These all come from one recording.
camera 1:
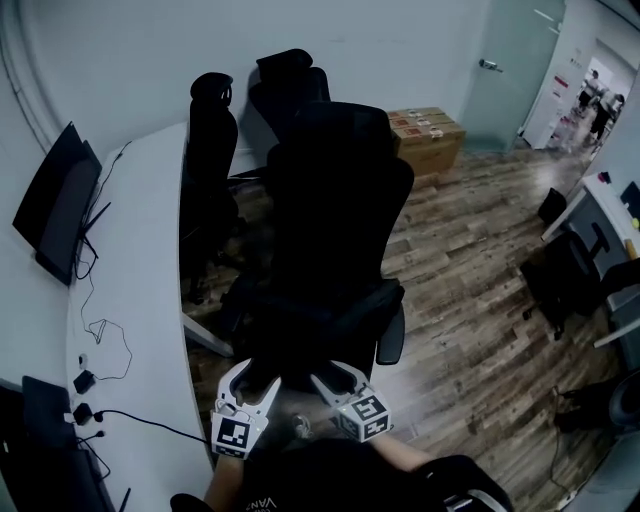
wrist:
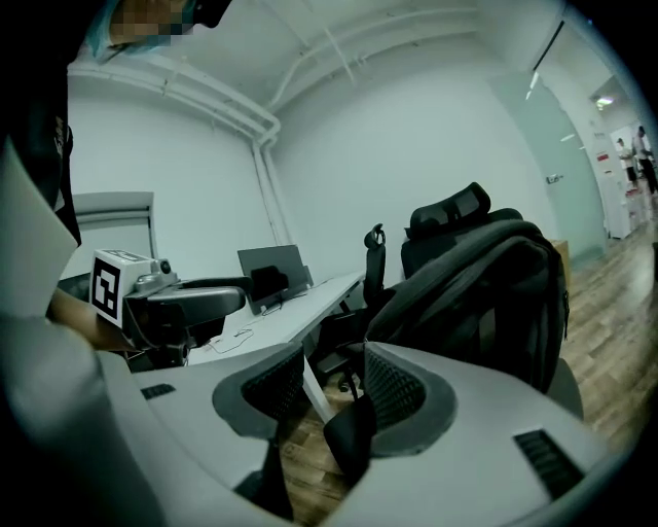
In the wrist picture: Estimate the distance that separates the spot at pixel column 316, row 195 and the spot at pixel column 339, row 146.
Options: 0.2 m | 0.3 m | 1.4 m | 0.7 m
0.7 m
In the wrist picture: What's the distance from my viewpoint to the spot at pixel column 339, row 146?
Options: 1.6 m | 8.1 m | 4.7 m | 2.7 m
1.6 m
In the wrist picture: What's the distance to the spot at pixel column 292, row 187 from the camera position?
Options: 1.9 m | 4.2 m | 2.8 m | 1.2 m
1.9 m
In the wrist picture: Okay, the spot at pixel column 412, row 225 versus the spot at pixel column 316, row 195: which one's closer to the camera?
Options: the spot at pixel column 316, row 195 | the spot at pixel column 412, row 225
the spot at pixel column 412, row 225
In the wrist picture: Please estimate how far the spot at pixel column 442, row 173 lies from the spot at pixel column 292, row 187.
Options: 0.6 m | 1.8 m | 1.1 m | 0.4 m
1.8 m
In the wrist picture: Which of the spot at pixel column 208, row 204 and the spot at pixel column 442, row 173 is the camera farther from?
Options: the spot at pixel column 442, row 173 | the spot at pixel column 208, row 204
the spot at pixel column 442, row 173
